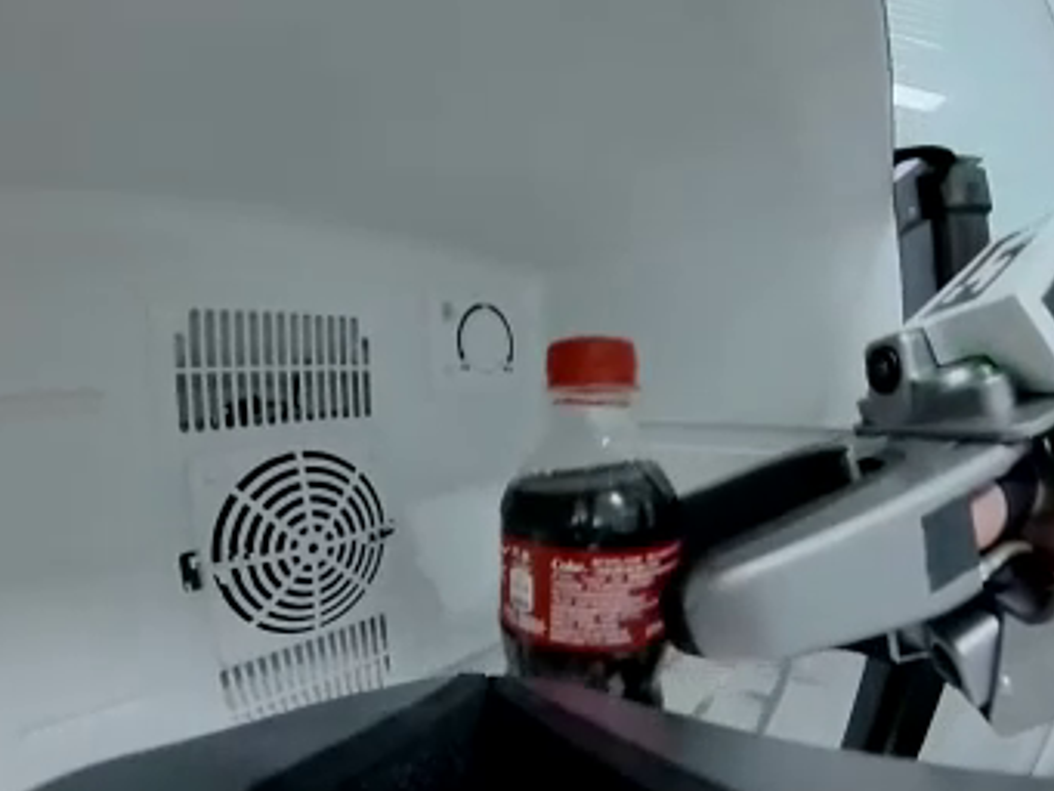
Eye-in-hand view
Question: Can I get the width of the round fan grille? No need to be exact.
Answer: The span of the round fan grille from edge to edge is 85mm.

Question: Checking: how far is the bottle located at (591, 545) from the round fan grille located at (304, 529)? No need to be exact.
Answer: The 3D distance between the bottle located at (591, 545) and the round fan grille located at (304, 529) comes to 141mm.

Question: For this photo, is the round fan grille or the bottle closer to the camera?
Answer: Between the round fan grille and the bottle, the one closer to the camera is the bottle.

